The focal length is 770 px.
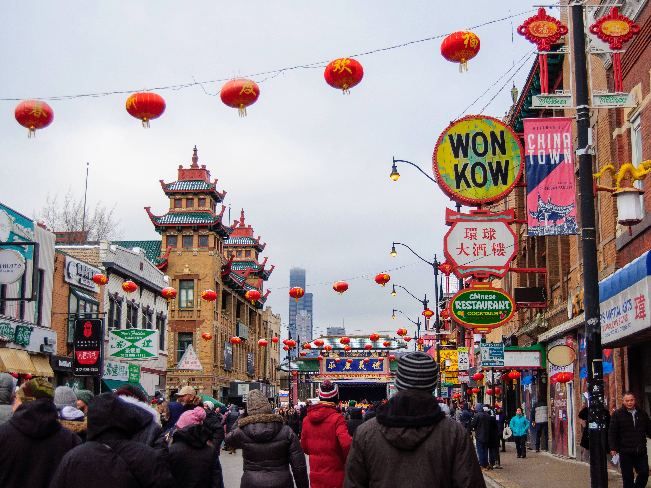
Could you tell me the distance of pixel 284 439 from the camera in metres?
7.87

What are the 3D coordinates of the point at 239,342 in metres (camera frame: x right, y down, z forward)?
(-7.33, 8.40, 65.68)

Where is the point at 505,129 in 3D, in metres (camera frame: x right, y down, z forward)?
(4.66, -2.96, 19.90)

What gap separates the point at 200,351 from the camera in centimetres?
5680

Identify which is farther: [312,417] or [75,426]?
[312,417]

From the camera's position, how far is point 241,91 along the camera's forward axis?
13.1 meters

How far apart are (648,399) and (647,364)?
0.73 metres

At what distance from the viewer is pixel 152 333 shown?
105 ft

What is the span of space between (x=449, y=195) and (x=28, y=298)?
1313cm

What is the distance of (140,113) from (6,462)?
923 centimetres

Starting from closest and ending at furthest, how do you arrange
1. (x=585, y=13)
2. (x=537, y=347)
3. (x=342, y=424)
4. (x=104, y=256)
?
(x=342, y=424) → (x=585, y=13) → (x=537, y=347) → (x=104, y=256)

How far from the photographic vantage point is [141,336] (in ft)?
105

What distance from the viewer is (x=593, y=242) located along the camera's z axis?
1041 cm

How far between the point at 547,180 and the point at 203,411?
11481 mm

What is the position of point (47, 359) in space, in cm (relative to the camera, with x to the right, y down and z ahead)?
(-1065, 444, 2970)

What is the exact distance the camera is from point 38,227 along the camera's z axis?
2929 cm

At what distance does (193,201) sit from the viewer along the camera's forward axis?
58.8 meters

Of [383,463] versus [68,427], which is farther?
[68,427]

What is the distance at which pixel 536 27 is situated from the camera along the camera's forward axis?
13.6m

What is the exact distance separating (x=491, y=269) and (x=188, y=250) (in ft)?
134

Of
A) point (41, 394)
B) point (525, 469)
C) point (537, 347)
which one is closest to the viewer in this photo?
point (41, 394)

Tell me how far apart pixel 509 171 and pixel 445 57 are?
6.35 meters

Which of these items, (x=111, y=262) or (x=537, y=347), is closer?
(x=537, y=347)
